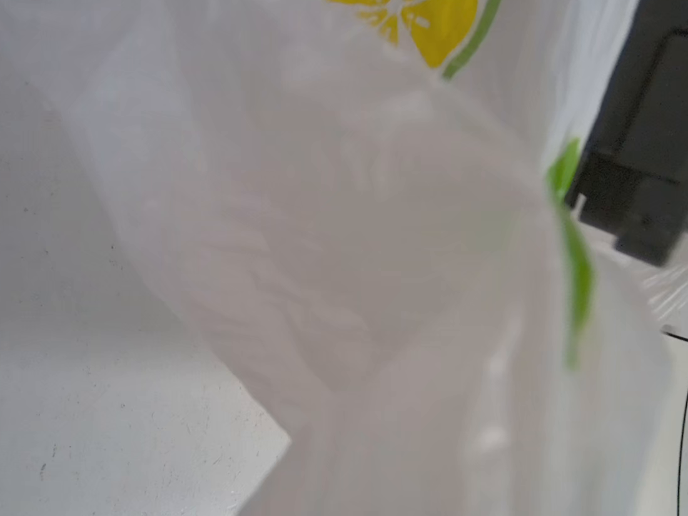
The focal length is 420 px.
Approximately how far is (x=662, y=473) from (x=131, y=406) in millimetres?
439

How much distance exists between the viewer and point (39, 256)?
0.778 ft

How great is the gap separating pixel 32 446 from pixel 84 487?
33 mm

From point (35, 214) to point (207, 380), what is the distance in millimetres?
128

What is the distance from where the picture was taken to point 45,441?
221 mm

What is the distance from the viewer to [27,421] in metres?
0.221

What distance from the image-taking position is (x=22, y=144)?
9.66 inches

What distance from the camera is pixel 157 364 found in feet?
0.808

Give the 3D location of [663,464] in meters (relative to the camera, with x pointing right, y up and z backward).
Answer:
(0.292, -0.176, -0.362)

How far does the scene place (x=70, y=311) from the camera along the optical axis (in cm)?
23.7

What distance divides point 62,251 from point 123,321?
0.048 metres

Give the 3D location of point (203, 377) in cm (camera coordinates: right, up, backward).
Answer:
(-8.4, -6.8, -25.4)

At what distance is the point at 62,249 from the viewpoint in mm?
241

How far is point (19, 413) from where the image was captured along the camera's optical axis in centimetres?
22.0

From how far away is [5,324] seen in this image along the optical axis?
0.226m

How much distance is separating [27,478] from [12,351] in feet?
0.201

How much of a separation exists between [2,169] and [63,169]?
2.8cm

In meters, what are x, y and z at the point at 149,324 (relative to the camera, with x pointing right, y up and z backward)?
(-0.113, -0.037, -0.249)
